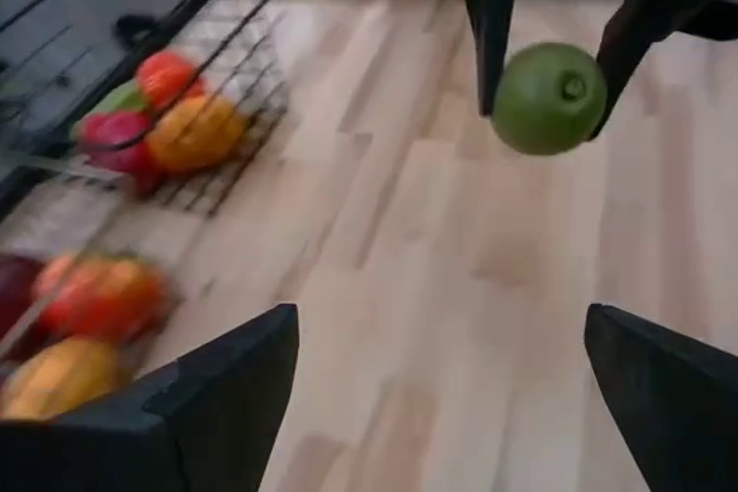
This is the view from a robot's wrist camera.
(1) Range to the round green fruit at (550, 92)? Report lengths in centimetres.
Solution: 17.6
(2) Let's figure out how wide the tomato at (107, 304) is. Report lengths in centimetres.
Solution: 5.8
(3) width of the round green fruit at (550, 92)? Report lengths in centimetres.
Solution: 4.3
